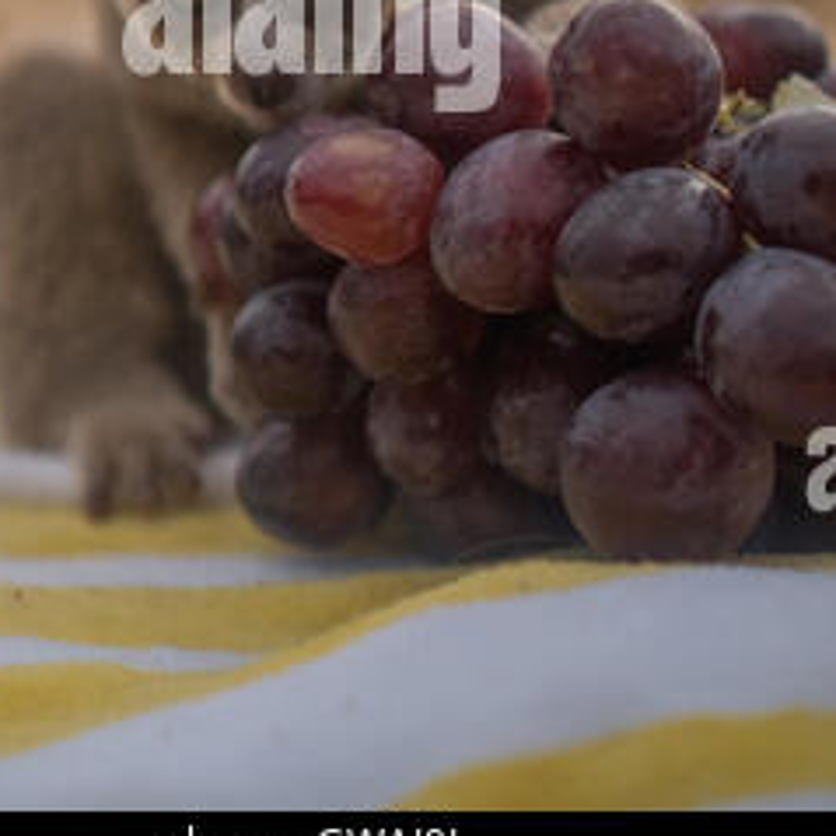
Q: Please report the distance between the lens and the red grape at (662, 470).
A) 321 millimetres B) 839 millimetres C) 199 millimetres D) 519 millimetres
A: A) 321 millimetres
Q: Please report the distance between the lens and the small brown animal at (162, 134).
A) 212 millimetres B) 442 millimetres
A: B) 442 millimetres
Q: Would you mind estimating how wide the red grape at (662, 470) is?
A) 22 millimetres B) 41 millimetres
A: A) 22 millimetres
